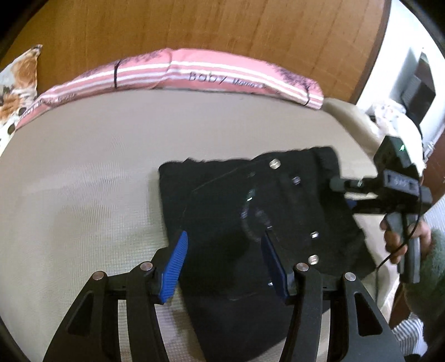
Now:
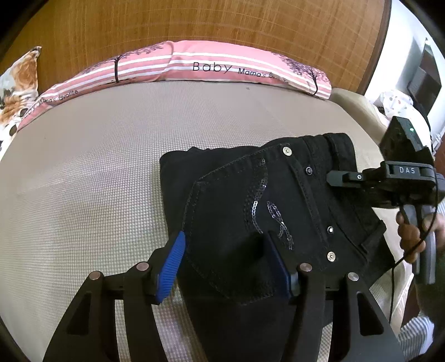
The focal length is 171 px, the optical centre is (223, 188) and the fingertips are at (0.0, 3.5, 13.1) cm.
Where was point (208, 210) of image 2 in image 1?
[203, 217]
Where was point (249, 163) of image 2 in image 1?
[241, 175]
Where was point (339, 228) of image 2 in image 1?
[322, 233]
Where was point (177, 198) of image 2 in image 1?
[175, 205]
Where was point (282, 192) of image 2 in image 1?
[270, 201]
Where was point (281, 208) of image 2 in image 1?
[269, 215]
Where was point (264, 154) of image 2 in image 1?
[254, 167]
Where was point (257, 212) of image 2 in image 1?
[248, 218]
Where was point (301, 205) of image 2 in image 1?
[287, 213]
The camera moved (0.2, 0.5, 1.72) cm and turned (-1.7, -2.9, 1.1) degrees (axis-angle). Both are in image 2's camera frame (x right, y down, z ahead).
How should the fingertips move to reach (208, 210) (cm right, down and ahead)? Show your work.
In image 1: (203, 217)
Lens distortion: small
With the camera's turn undone = (203, 217) rotated by (1.7, 2.9, -1.1) degrees = (212, 212)
Disparity in x = 212 - 208 = 4 px, too small to triangulate
Depth ≈ 12.9 cm
Right of the camera = (x - centre x) × depth / focal length = (208 - 223) × 12.9 / 171 = -1.1 cm
Down from the camera = (y - centre y) × depth / focal length = (210 - 188) × 12.9 / 171 = 1.7 cm
From the fingertips = (right, down, depth) - fingertips = (-1.1, 1.7, 12.9) - (0.0, 3.5, 13.1) = (-1.1, -1.8, -0.2) cm
Between the fingers? maybe
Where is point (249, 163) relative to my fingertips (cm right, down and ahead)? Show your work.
In image 1: (241, 175)
Lens distortion: small
With the camera's turn undone = (241, 175) rotated by (1.7, 2.9, -1.1) degrees = (250, 169)
Disparity in y = 169 - 163 = 6 px, too small to triangulate
Depth ≈ 14.2 cm
Right of the camera = (x - centre x) × depth / focal length = (249 - 223) × 14.2 / 171 = 2.2 cm
Down from the camera = (y - centre y) × depth / focal length = (163 - 188) × 14.2 / 171 = -2.1 cm
From the fingertips = (right, down, depth) - fingertips = (2.2, -2.1, 14.2) - (0.0, 3.5, 13.1) = (2.2, -5.6, 1.1) cm
Between the fingers? no
